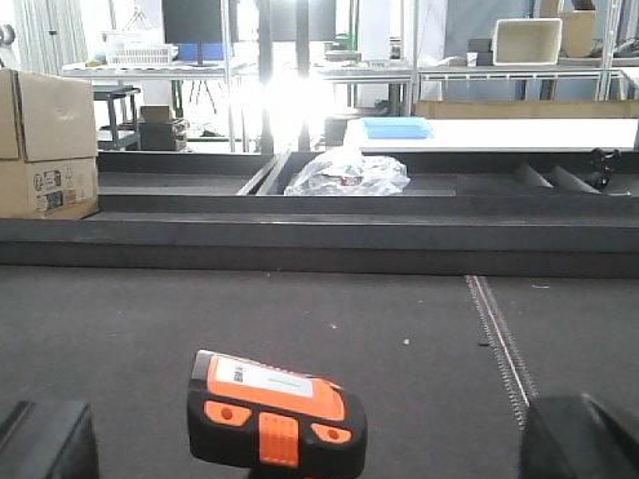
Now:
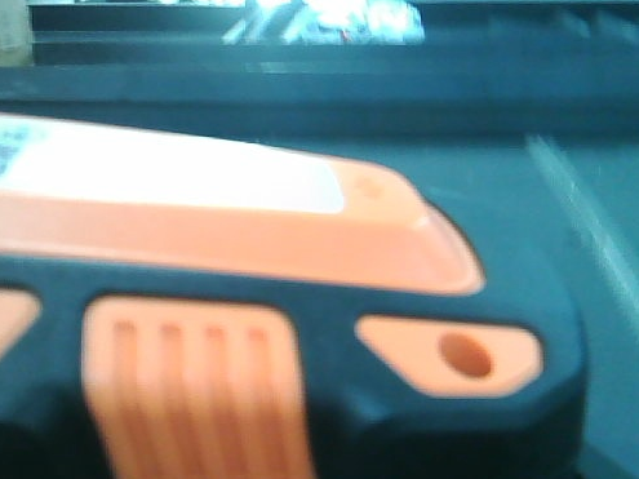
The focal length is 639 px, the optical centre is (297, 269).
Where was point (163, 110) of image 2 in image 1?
[200, 250]
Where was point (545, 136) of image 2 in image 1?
[478, 276]
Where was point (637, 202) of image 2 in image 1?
[535, 323]
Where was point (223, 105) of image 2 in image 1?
[244, 247]
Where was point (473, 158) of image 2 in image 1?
[425, 288]
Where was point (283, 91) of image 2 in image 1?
[287, 238]
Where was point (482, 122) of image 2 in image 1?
[432, 262]
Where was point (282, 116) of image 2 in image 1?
[286, 256]
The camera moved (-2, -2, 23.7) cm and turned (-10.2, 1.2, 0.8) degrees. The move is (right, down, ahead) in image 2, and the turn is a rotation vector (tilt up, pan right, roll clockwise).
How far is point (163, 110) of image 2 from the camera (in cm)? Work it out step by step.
Same point in image 1: (200, 250)
Lens distortion: small
Corrected for the turn = (200, 250) rotated by (10.2, -1.2, -0.8) degrees = (183, 136)
Disparity in y = 136 - 110 = 26 px
Pixels from centre = 136 - 269 = -133 px
Depth = (focal length × move down - pixels from centre × move ahead) / disparity = (639 × (-2) - (-133) × 23.7) / 26 = (-1278 - (-3152.1)) / 26 = 1874.1 / 26 = 72.1 cm
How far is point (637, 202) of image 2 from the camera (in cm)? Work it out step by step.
Same point in image 1: (535, 323)
Lens distortion: small
Corrected for the turn = (535, 323) rotated by (10.2, -1.2, -0.8) degrees = (520, 206)
Disparity in x = 520 - 637 = -117 px
Pixels from centre = 520 - 297 = 223 px
Depth = (focal length × move right - pixels from centre × move ahead) / disparity = (639 × (-2) - 223 × 23.7) / (-117) = (-1278 - 5285.1) / (-117) = -6563.1 / (-117) = 56.1 cm
